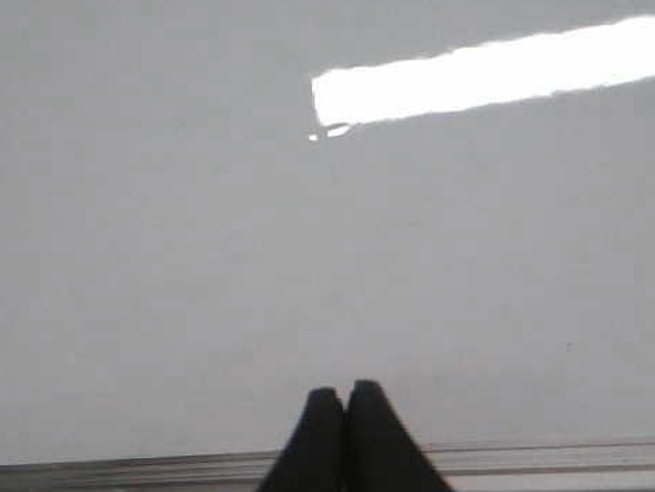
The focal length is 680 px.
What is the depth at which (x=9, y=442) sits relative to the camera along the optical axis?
0.297m

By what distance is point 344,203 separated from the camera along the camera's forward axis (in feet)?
0.933

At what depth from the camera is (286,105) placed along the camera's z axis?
11.79 inches

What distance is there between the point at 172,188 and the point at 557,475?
194 mm

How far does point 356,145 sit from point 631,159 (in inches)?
4.28

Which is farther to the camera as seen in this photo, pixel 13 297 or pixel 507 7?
pixel 13 297

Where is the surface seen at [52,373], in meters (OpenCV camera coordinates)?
(-0.118, 0.055, 0.299)

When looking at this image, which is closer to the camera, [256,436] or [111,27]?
[256,436]

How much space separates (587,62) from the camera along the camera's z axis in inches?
10.74

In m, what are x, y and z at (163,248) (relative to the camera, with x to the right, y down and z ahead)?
(-0.071, 0.001, 0.299)

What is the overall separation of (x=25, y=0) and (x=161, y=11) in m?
0.073

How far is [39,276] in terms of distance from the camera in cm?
31.1

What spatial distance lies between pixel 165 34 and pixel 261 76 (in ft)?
0.172

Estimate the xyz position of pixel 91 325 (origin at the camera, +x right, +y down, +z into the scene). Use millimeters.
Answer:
(-101, 34, 300)

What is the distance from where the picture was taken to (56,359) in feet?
0.985

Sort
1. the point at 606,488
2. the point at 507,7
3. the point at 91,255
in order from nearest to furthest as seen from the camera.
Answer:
the point at 606,488 → the point at 507,7 → the point at 91,255

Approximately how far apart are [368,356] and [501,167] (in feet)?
0.302

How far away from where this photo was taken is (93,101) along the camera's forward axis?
12.69 inches

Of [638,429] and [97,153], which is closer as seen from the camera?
[638,429]

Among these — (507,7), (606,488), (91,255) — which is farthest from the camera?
(91,255)

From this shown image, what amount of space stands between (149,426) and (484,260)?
152mm

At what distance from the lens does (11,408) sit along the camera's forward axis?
0.300 metres

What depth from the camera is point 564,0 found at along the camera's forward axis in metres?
0.280
